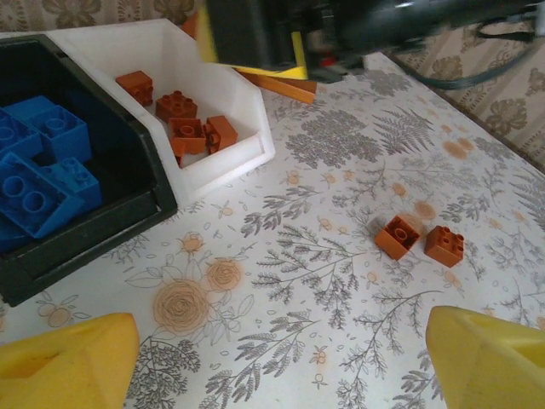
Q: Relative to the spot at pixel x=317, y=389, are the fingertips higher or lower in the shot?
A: higher
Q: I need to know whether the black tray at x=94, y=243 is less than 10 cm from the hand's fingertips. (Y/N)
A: N
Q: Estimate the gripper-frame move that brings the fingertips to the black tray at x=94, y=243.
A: 12.2 cm to the left, then 4.7 cm down, then 11.6 cm forward
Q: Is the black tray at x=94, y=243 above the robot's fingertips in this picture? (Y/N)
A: Y
